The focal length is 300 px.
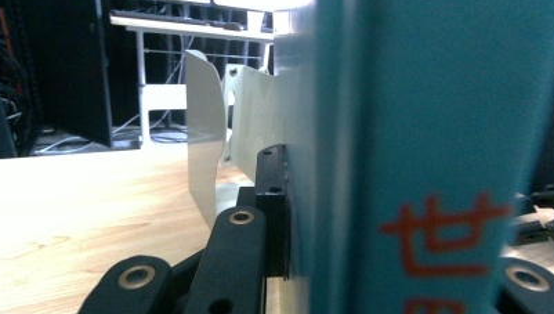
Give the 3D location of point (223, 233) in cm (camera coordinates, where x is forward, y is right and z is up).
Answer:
(7.4, -1.3, -1.9)

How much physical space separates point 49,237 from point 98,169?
0.139 m

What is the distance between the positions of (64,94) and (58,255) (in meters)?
1.669

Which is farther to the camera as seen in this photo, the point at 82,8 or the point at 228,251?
the point at 82,8

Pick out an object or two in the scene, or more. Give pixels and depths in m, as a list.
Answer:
- book (420, 166): 0.042 m

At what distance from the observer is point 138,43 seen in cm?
159.1

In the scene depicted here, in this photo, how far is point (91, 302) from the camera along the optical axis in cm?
5.5

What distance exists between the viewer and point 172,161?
449 mm

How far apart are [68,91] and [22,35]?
365 millimetres

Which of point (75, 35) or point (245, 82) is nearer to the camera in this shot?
point (245, 82)

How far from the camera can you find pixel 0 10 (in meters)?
1.451

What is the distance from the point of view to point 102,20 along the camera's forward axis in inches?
52.28

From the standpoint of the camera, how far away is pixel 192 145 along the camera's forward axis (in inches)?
13.23

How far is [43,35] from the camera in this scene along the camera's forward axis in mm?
1475

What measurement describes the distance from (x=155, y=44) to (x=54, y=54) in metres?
0.511

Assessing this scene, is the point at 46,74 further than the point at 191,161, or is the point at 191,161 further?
the point at 46,74

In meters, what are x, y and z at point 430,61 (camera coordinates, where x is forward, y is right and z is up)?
(0.038, 0.019, 0.012)

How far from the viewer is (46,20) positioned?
142.8cm
